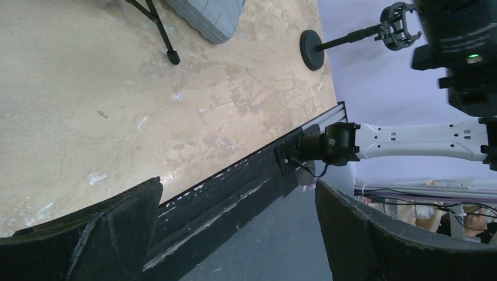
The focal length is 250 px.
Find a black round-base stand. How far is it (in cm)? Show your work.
Location: (313, 55)
Edges: (307, 29), (316, 69)
Apparent size = sqrt((316 - 307)**2 + (69 - 29)**2) = 41 px
Actual size ~ 10.7 cm
Depth = focal length * actual size / apparent size = 250 * 10.7 / 41 = 65.2 cm
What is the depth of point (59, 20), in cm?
28.0
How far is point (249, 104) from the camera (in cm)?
50.5
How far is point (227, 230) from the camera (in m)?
0.43
